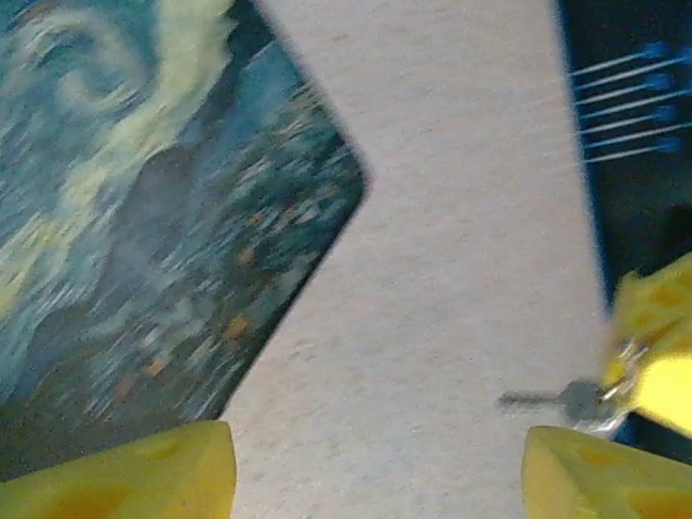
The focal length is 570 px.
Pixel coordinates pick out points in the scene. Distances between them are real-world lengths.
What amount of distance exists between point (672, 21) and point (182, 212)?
0.650m

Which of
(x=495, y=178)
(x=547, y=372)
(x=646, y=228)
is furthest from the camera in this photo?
(x=646, y=228)

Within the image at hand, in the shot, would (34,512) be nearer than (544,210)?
Yes

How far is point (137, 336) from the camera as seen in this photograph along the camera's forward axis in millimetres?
165

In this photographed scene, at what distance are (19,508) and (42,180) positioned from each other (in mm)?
106

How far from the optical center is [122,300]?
16.3 centimetres

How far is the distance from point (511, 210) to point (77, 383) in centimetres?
44.1

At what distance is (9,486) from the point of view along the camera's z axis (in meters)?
0.072

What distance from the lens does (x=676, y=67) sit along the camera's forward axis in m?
0.614

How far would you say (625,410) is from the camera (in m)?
0.155

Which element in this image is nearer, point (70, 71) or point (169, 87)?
point (70, 71)

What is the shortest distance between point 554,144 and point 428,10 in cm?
24.1

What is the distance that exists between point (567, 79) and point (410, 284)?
41.5 cm

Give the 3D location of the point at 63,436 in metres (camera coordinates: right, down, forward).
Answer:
(-0.073, 0.046, 0.149)

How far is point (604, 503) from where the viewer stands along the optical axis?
6.5 centimetres

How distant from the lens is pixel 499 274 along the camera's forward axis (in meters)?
0.495

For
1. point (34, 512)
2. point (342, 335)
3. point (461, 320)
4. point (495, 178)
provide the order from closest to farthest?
point (34, 512) < point (342, 335) < point (461, 320) < point (495, 178)

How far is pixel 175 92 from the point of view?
18.1 centimetres

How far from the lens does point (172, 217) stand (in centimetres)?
17.7

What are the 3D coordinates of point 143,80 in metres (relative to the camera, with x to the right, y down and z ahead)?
(-0.062, -0.055, 0.173)

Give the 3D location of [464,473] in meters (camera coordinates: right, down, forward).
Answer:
(0.090, 0.162, 0.427)

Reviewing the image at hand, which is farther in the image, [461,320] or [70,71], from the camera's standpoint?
[461,320]

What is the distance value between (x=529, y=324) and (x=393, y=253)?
207 millimetres
